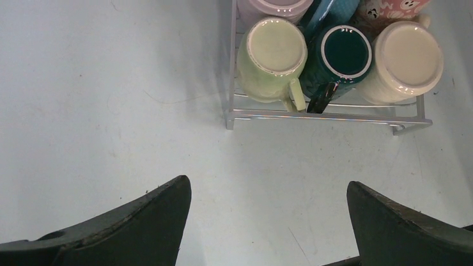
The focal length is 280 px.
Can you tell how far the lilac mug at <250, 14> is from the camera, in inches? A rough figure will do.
14 in.

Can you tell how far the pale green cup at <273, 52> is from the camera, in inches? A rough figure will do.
13 in.

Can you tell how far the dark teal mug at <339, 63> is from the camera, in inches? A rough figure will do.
14 in.

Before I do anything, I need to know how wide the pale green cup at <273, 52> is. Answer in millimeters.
86 mm.

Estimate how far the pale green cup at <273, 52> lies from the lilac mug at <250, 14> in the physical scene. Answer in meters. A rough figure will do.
0.07 m.

